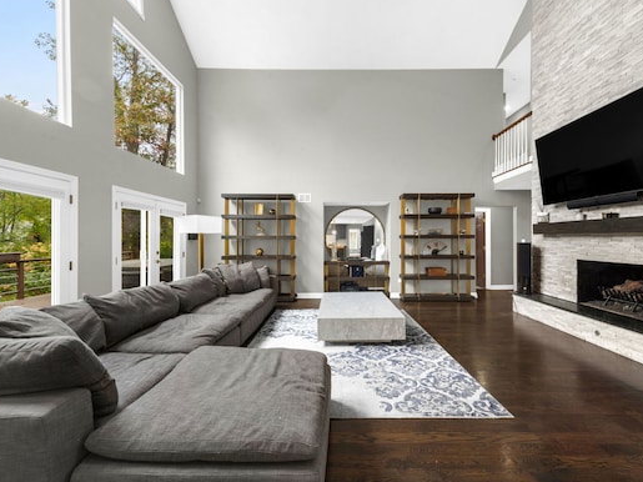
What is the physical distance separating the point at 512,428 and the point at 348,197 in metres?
5.37

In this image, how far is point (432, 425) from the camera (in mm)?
2131

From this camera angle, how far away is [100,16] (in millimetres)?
4239

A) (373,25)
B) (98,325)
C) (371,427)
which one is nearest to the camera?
(371,427)

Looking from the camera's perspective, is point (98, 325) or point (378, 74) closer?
point (98, 325)

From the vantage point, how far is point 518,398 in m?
2.44

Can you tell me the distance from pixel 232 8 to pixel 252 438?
22.4ft

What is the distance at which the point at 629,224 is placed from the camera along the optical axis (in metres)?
3.29

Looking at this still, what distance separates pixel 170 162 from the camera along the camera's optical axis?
6.31 metres

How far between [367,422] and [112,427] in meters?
1.43

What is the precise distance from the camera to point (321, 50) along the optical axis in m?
6.68

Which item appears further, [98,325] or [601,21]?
[601,21]

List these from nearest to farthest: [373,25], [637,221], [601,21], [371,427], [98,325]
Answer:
[371,427], [98,325], [637,221], [601,21], [373,25]

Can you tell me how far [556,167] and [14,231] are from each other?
19.7ft

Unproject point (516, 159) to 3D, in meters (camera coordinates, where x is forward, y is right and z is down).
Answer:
(5.90, 3.44, -1.44)

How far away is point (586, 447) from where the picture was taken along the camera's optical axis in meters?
1.85

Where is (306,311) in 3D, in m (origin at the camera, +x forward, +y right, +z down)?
(5.60, -0.22, 1.13)

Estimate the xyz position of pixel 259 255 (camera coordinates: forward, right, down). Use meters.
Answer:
(6.75, -1.18, 0.27)

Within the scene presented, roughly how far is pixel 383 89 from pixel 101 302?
6245 mm

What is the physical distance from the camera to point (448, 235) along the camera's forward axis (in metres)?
6.42

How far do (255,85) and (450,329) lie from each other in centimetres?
587

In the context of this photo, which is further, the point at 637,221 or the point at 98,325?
the point at 637,221

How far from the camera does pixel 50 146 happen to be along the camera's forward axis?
3537mm
